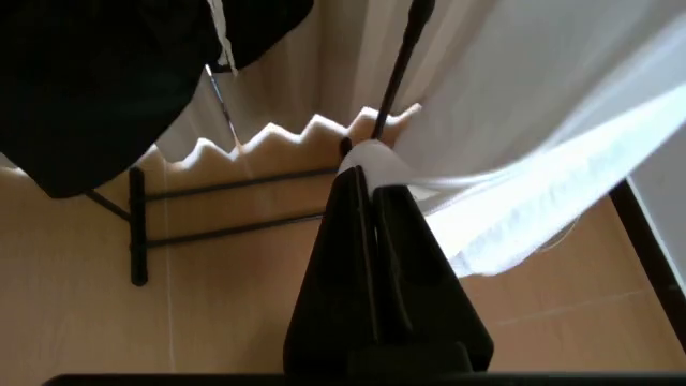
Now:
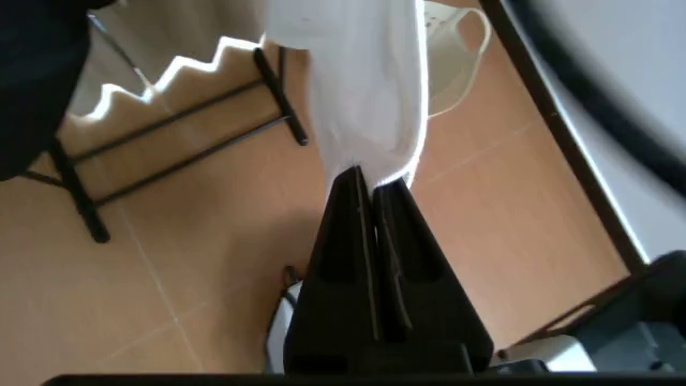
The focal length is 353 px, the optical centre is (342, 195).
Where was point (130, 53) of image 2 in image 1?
[232, 116]
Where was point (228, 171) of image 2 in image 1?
[283, 249]
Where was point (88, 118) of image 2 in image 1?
[176, 165]
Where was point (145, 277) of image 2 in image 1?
[162, 335]
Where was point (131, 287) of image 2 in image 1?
[144, 342]
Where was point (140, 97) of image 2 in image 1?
[228, 153]
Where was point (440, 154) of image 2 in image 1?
[516, 296]
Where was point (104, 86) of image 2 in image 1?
[199, 139]
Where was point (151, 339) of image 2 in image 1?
out of view
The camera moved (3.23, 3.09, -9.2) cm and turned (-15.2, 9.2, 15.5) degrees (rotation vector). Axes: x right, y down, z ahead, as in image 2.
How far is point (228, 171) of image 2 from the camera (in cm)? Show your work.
Match in image 1: (283, 249)
Lens distortion: small
Corrected for the turn = (283, 249) rotated by (15.2, -9.2, -15.5) degrees = (229, 178)
Parallax in y = 178 - 171 = 7 px, too small to triangulate
Depth by eye ≈ 126.1 cm
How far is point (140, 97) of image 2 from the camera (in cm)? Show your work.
Match in image 1: (228, 153)
Lens distortion: small
Corrected for the turn = (228, 153) rotated by (15.2, -9.2, -15.5) degrees = (131, 93)
Parallax in x = 131 - 140 = -9 px, too small to triangulate
Depth by eye ≈ 122.1 cm
